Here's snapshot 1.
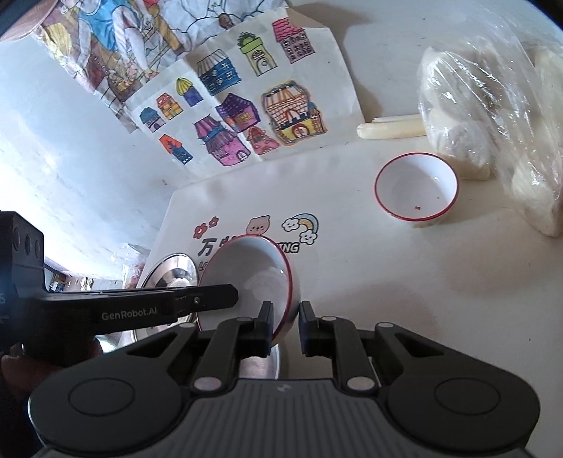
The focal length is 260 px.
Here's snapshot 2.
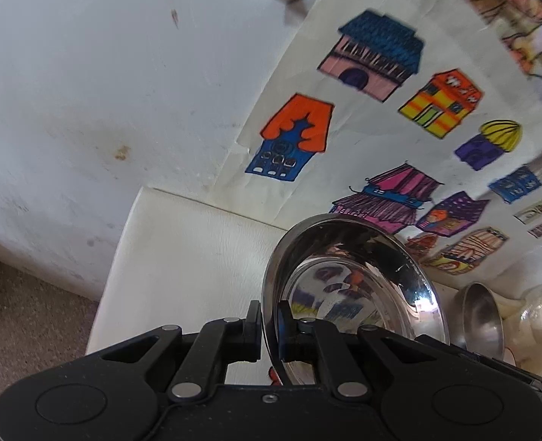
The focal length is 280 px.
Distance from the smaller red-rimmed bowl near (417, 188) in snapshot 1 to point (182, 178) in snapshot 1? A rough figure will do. I'd say 47 cm.
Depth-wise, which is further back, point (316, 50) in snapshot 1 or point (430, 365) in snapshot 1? That's point (316, 50) in snapshot 1.
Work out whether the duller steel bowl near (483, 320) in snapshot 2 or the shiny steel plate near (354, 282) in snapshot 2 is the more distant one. It's the duller steel bowl.
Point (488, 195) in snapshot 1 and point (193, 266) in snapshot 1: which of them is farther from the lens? My answer is point (193, 266) in snapshot 1.
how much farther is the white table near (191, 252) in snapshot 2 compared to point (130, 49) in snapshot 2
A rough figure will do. Around 9 cm deeper.
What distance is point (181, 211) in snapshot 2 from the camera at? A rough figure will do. Looks like 23 cm.
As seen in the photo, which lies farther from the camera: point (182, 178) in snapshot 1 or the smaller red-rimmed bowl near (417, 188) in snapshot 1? Looks like point (182, 178) in snapshot 1.
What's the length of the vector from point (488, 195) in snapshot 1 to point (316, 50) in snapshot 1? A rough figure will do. I get 26 cm.
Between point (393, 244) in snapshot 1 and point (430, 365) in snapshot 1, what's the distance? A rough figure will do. About 21 cm.
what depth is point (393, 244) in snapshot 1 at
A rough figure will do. About 25 cm.
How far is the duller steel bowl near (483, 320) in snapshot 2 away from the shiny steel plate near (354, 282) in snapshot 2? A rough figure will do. Roughly 26 cm.
